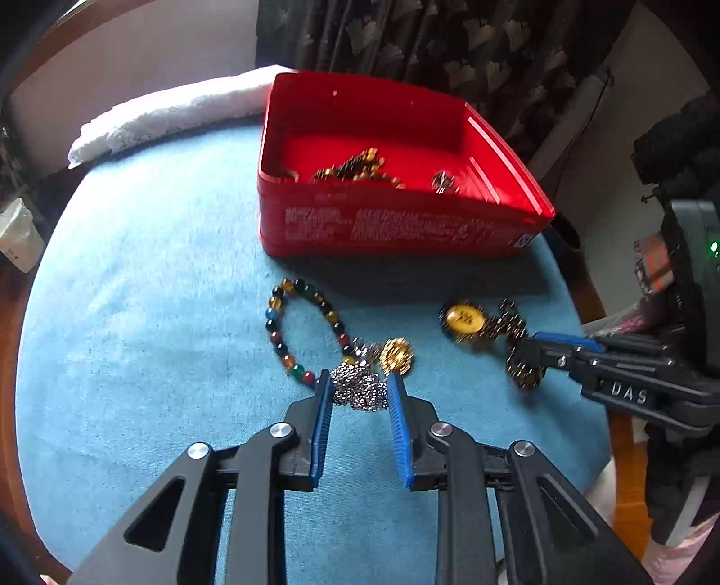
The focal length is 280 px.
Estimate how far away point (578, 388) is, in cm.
19.9
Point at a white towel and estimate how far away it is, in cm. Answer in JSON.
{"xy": [166, 113], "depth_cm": 20.6}
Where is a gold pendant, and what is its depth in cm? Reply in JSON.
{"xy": [396, 356], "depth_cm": 17.4}
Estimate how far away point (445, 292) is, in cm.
21.0
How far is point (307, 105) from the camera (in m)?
0.268
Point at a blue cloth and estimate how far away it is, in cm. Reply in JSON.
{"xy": [157, 338], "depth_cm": 14.4}
